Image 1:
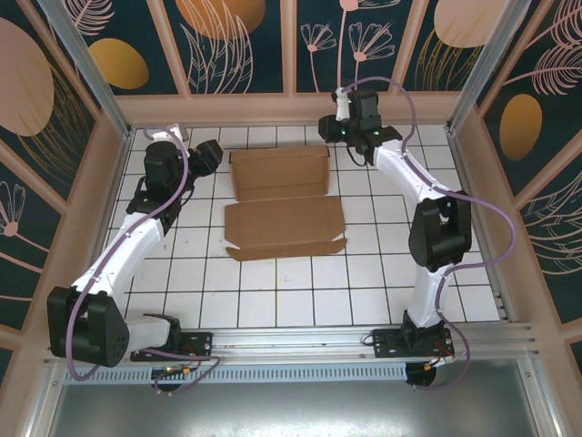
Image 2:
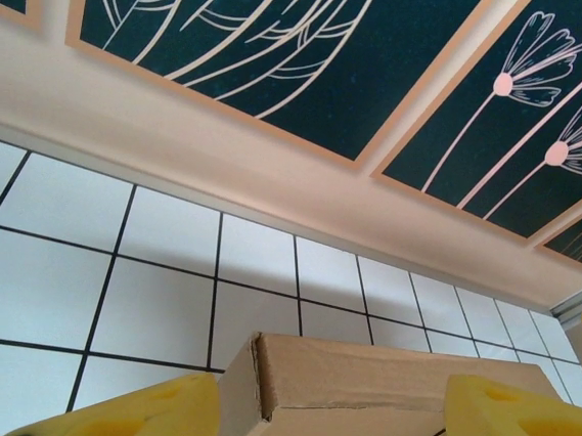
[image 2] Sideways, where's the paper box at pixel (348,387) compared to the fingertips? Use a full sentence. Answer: The sideways correction needed to align the end effector with the paper box at pixel (348,387) is 11 millimeters to the right.
